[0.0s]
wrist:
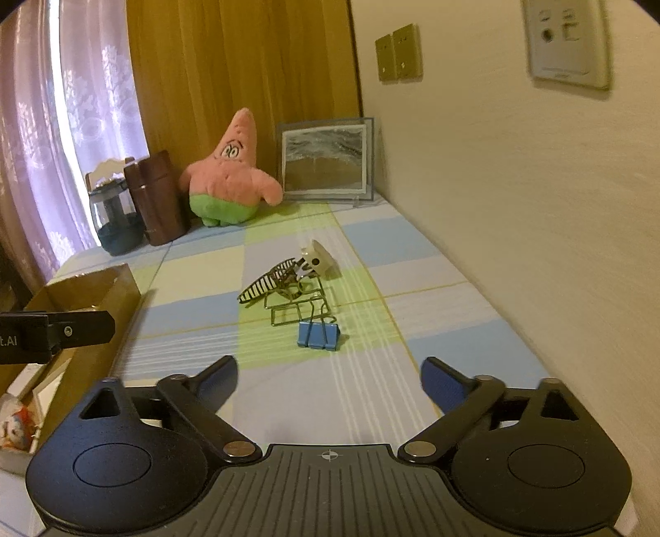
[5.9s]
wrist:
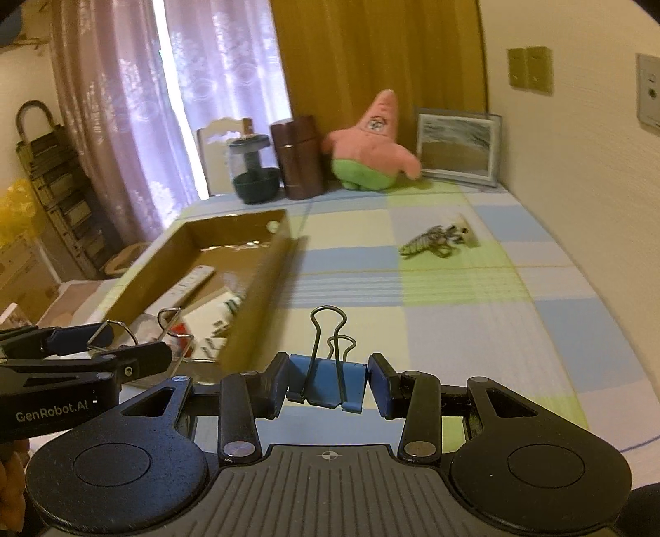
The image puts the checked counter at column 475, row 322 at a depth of 328 millimeters.
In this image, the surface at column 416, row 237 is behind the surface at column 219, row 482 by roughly 403 millimeters.
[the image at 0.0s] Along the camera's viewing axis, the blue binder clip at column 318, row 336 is 306 millimeters out.
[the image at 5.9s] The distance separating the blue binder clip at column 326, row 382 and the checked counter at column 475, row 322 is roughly 264 millimeters.
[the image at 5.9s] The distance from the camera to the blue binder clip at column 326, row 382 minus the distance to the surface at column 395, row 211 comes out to -456 millimeters.
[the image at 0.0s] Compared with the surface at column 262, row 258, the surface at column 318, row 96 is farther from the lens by 120 millimeters.
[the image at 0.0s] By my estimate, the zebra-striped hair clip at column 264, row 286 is 397 millimeters from the camera.
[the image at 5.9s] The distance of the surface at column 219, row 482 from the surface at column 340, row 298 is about 361 millimeters.
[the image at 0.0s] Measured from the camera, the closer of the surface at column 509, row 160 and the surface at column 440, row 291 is the surface at column 509, row 160.
